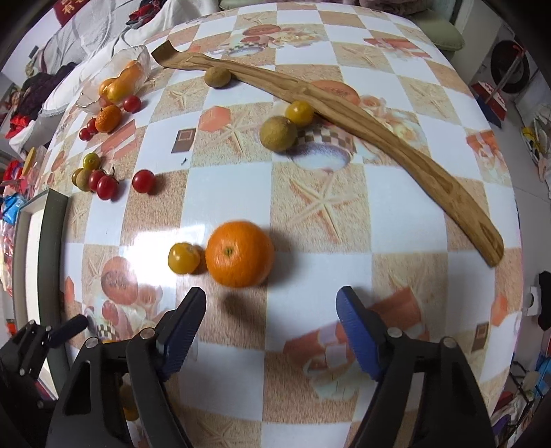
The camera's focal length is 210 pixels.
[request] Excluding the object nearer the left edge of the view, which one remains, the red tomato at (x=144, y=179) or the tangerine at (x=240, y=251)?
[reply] The tangerine
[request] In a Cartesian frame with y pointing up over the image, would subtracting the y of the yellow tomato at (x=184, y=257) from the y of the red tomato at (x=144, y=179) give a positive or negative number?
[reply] Positive
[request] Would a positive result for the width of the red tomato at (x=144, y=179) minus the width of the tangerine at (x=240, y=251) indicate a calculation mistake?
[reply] Yes
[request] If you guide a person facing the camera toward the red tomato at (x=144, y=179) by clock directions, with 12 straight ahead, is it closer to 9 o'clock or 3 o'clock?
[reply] 3 o'clock
